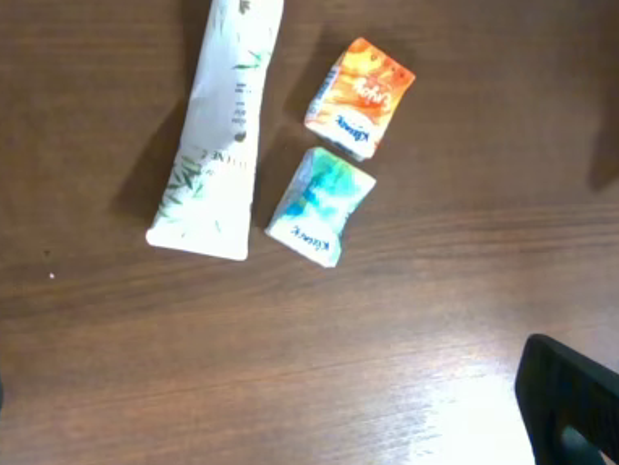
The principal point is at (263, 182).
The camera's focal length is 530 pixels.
so where's the packet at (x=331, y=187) relative to the camera? x, y, z please, in centimetres, axes x right, y down, z forward. Answer: 4.8, 0.3, 36.6
